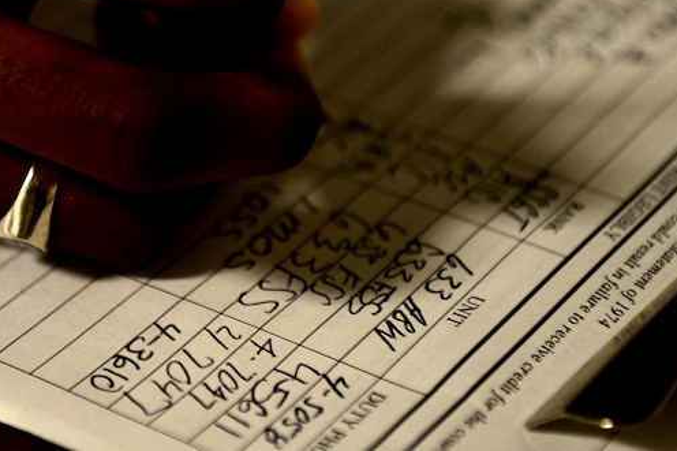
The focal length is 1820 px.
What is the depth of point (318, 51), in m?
0.41
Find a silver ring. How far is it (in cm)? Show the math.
Location: (32, 209)
Opposite edges: (18, 245), (48, 163)
Size in the image = √((48 − 18)² + (245 − 163)²) = 87 px
Real size ≈ 1.6 cm
Distance from the camera = focal length × real size / size in the image = 1820 × 1.6 / 87 = 33.5 cm
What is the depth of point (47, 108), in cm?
31.8
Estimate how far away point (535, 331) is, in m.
0.33
